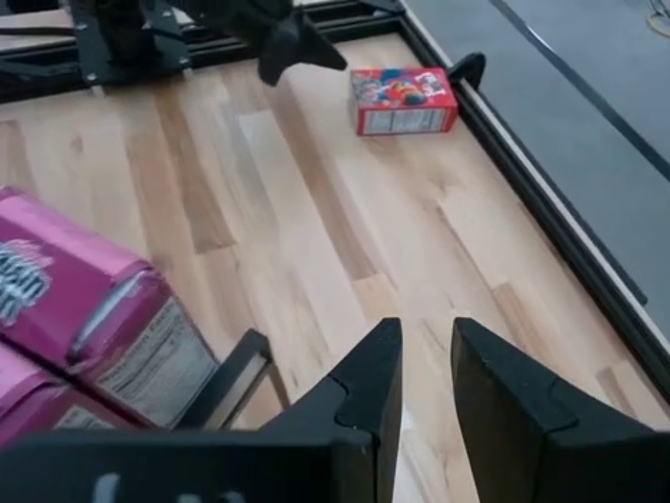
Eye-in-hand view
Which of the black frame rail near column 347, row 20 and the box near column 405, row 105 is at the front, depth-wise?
the box
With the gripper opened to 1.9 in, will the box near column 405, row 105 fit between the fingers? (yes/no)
no
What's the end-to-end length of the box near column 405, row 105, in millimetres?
~125 mm
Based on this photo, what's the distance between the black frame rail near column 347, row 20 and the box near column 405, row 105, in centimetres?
~23.1 cm
